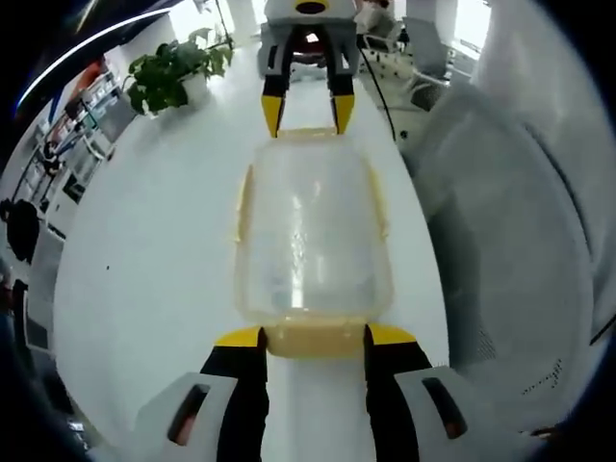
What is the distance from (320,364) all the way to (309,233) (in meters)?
0.14

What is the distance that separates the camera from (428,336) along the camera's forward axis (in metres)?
0.18

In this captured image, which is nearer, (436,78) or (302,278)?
(302,278)

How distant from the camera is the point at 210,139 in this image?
38.3 centimetres

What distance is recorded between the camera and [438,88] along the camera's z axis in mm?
725

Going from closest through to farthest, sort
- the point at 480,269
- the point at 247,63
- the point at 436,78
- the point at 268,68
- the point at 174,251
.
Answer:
the point at 268,68, the point at 480,269, the point at 174,251, the point at 247,63, the point at 436,78

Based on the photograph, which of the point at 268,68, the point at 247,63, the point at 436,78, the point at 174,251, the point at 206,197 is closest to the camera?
the point at 268,68

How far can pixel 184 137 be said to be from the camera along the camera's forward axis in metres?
0.41

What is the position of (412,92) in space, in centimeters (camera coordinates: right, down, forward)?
(58.3, -81.3, 88.7)

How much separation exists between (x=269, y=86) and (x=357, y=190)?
0.482 feet

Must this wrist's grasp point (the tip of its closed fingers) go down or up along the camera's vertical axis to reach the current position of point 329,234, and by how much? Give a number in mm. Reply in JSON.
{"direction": "up", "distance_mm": 48}

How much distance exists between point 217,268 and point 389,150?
0.32 meters

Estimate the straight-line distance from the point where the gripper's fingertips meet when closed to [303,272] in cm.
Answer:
6.3

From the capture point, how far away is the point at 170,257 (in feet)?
0.83

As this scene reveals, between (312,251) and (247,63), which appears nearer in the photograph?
(312,251)

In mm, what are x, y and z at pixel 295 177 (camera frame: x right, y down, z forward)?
(-20, -62, 230)

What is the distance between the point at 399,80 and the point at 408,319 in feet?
9.20

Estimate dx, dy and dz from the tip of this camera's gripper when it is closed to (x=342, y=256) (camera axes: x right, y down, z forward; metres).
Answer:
(0.030, -0.027, 0.067)

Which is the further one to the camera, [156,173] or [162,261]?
[156,173]

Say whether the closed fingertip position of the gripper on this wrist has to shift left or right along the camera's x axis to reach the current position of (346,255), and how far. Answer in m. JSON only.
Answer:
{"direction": "right", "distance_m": 0.035}

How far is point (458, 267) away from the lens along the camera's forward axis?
0.21 metres

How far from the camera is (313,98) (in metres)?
0.42

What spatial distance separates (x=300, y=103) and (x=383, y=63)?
317.3 centimetres

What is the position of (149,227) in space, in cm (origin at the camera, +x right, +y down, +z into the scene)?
(-30.0, -0.8, 28.7)

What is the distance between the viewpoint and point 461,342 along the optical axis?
17.2 centimetres

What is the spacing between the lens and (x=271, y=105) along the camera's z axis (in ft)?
0.56

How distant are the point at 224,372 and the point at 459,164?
1.027ft
